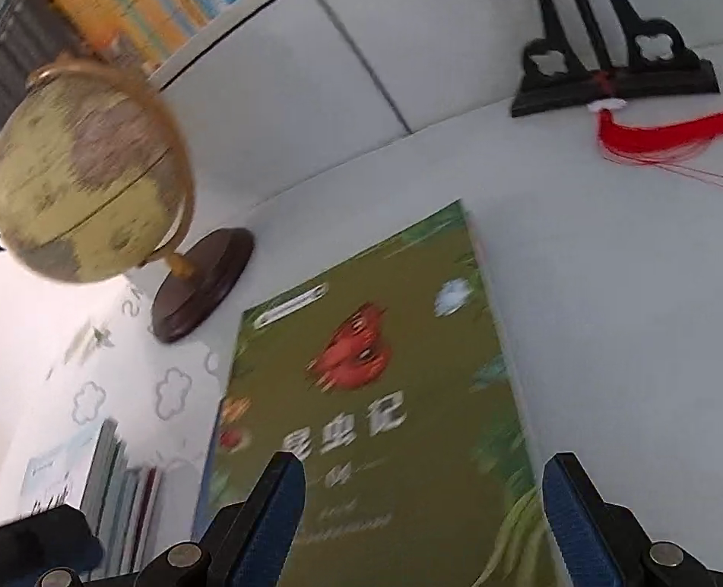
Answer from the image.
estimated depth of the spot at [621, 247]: 0.193 meters
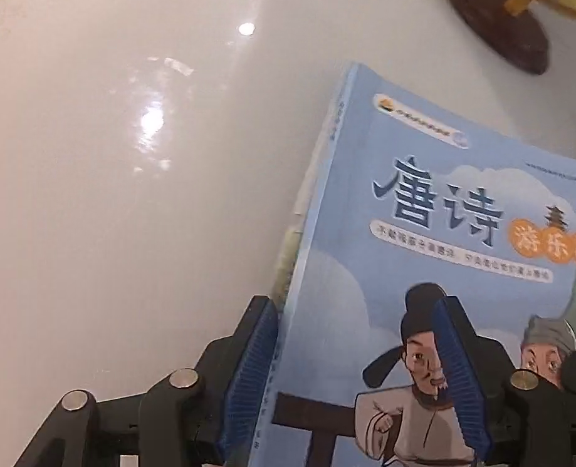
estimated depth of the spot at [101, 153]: 0.143 meters
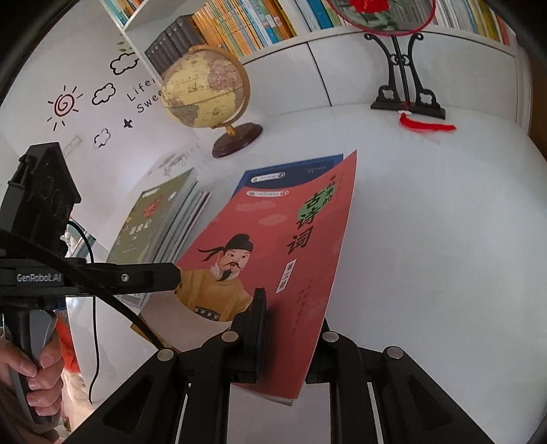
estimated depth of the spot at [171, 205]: 0.285 meters
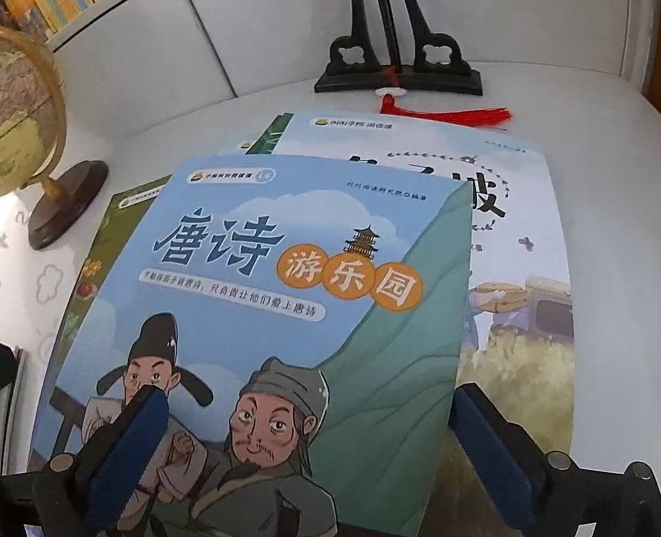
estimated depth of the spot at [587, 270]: 0.147 meters
